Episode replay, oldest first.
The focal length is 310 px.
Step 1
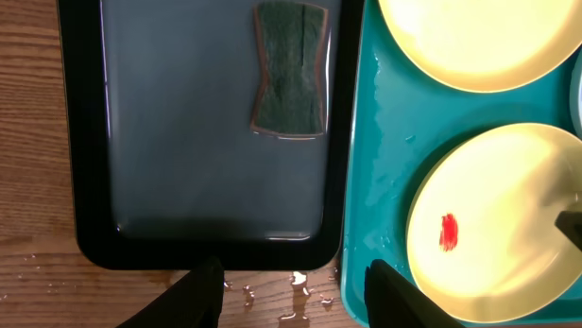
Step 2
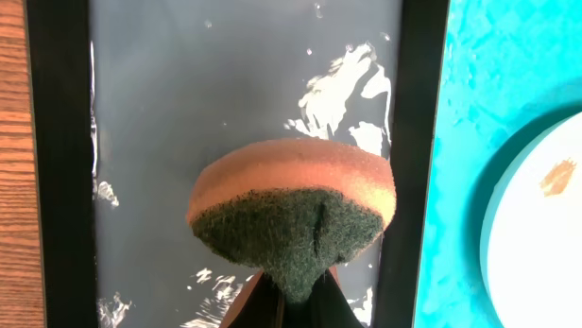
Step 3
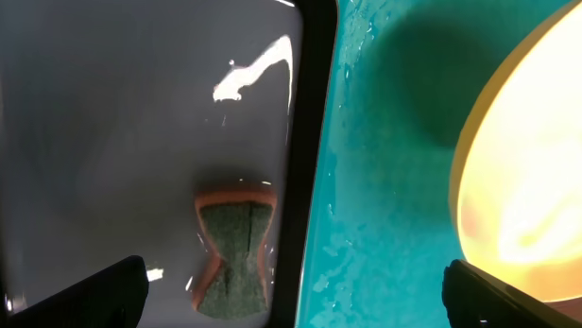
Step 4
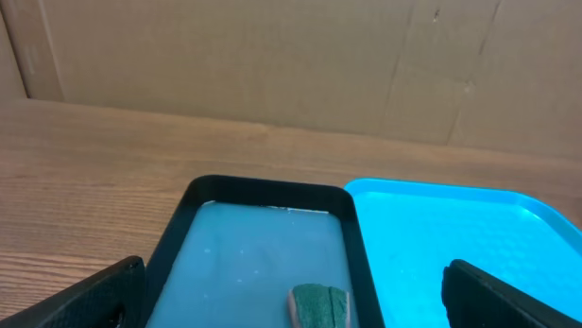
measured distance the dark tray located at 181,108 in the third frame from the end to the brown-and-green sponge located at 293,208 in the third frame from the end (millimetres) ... 128
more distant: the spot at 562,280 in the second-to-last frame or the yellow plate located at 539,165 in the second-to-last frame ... spot at 562,280 in the second-to-last frame
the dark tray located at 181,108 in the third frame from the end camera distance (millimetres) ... 174
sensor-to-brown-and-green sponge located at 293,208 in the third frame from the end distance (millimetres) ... 70
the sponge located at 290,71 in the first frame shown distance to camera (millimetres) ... 215
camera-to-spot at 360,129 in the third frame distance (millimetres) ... 228
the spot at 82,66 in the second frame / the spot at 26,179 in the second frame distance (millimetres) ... 74
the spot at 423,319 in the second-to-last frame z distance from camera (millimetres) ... 311
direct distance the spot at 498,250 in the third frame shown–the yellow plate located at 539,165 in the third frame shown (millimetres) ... 58
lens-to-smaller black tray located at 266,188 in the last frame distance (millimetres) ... 371
